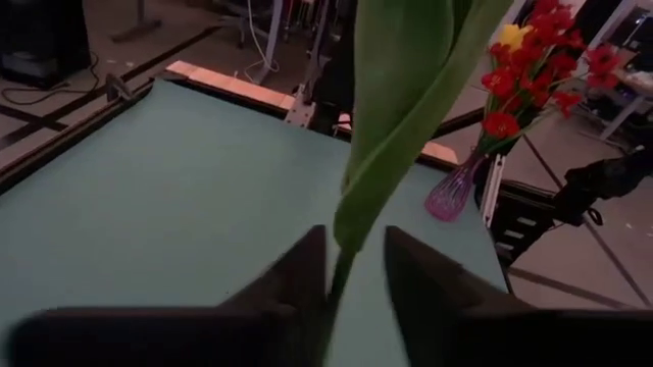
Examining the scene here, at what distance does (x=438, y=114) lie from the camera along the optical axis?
0.273 feet

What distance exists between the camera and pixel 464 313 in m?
0.06

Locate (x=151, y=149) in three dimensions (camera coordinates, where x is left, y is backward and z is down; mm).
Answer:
(300, -555, -63)

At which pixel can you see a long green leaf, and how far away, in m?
(403, 93), 0.081 m

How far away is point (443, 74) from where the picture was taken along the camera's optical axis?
7.8 centimetres

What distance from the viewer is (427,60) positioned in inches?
3.03

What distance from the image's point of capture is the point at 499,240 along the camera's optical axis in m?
0.82

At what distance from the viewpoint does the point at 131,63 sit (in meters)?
2.61

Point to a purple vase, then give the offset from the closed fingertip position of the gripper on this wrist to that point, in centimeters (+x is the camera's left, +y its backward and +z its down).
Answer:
(449,192), offset (-22.0, -52.1, -0.9)

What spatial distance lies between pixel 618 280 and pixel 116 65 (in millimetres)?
3905

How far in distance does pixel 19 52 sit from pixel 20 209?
7.647ft

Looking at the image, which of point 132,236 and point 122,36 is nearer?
point 132,236

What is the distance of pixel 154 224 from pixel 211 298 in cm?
13.7

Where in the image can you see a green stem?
(342, 267)

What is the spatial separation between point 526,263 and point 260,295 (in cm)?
236.5

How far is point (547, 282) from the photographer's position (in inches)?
76.48

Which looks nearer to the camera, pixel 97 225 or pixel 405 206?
pixel 97 225

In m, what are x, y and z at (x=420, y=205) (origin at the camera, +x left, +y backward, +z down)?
(-0.182, -0.653, 0.037)

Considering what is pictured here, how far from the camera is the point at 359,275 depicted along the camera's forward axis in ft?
1.57

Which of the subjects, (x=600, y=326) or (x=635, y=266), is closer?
(x=600, y=326)
